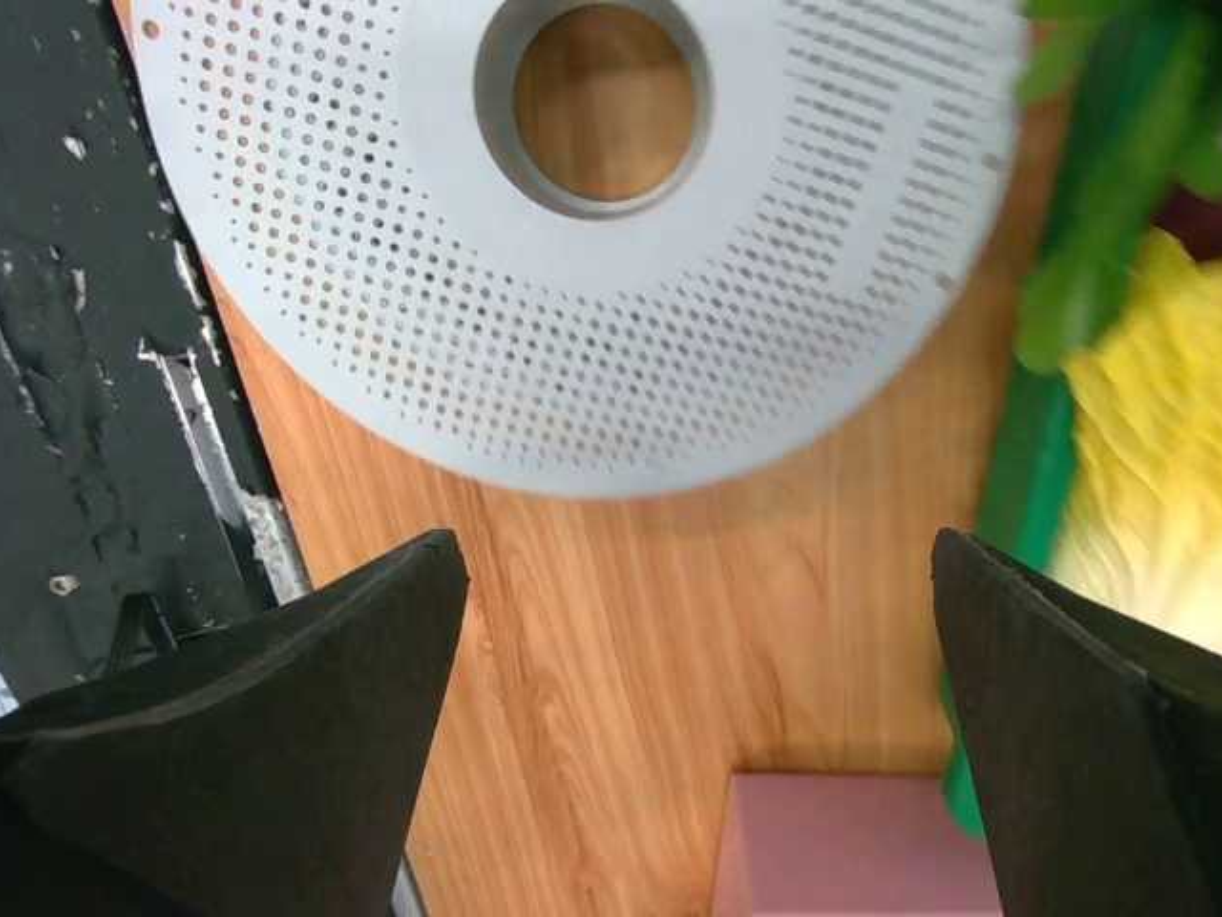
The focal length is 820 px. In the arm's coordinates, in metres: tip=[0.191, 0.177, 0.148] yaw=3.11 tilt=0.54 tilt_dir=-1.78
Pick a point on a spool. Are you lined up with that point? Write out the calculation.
Spool: at (596, 348)
Spot straight below the gripper: (651, 430)
Error right in the picture ≈ -0.014 m
Error up in the picture ≈ 0.023 m
Picture right, in the arm's axes = (cos(yaw), sin(yaw)) = (cos(3.11), sin(3.11)) = (-1.000, 0.032)
Picture up, in the arm's axes = (-sin(yaw), cos(yaw)) = (-0.032, -1.000)
Move = error right · picture right + error up · picture up = -0.014 · (-1.000, 0.032) + 0.023 · (-0.032, -1.000) = (0.013, -0.023) m
Target = tip + move = (0.191, 0.177) + (0.013, -0.023) = (0.204, 0.154) m
Length of the move = √(0.013² + (-0.023)²) = 0.026 m
Lined up (within 0.02 m)? 0.026 ≥ 0.02, so no
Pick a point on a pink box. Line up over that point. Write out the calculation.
Pink box: at (844, 845)
Spot straight below the gripper: (651, 430)
Error right in the picture ≈ 0.068 m
Error up in the picture ≈ -0.177 m
Picture right, in the arm's axes = (cos(yaw), sin(yaw)) = (cos(3.11), sin(3.11)) = (-1.000, 0.032)
Picture up, in the arm's axes = (-sin(yaw), cos(yaw)) = (-0.032, -1.000)
Move = error right · picture right + error up · picture up = 0.068 · (-1.000, 0.032) + (-0.177) · (-0.032, -1.000) = (-0.062, 0.179) m
Target = tip + move = (0.191, 0.177) + (-0.062, 0.179) = (0.129, 0.356) m
Length of the move = √((-0.062)² + 0.179²) = 0.189 m
Lined up already (within 0.02 m)? 0.189 ≥ 0.02, so no
